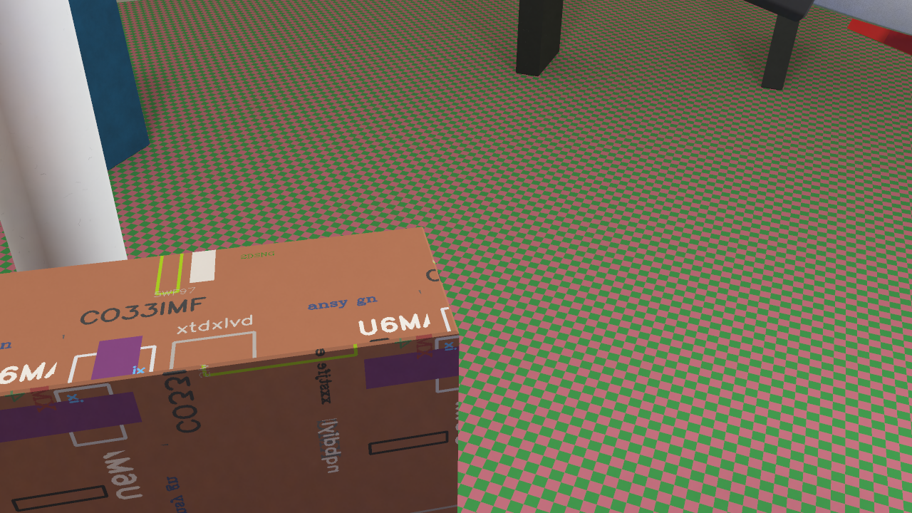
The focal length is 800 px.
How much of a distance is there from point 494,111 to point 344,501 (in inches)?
90.56

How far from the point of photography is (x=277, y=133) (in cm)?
237.2

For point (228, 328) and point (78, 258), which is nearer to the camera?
point (228, 328)

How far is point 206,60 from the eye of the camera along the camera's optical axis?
9.365ft

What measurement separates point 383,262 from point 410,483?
0.256ft

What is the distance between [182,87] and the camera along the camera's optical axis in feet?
8.688

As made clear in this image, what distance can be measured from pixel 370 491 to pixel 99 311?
108 mm

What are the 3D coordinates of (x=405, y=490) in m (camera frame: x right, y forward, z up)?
(-0.018, 0.282, -0.082)

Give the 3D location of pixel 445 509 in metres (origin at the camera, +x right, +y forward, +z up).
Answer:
(-0.004, 0.293, -0.092)

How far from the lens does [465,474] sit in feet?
4.351

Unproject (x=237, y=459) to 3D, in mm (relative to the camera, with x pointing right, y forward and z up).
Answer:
(-70, 256, -65)

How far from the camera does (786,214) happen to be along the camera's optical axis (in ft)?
6.602

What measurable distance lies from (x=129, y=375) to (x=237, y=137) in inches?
87.41

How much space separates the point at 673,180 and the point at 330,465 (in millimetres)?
2004

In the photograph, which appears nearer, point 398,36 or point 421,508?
point 421,508

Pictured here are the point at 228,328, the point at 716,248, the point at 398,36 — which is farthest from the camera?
the point at 398,36

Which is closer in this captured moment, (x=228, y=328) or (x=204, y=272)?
(x=228, y=328)

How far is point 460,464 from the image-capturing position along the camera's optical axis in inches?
52.90

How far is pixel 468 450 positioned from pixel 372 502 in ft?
3.661

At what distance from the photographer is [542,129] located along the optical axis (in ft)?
7.893

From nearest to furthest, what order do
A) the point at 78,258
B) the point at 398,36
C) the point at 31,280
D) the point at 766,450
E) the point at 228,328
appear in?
the point at 228,328
the point at 31,280
the point at 78,258
the point at 766,450
the point at 398,36

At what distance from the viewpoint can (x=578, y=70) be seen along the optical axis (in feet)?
9.156

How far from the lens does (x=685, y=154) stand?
2274 mm
